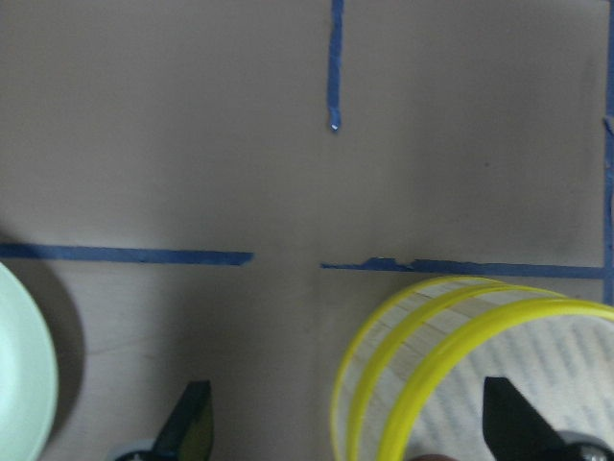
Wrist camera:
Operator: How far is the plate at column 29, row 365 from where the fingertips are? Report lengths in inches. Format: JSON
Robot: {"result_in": 10.7}
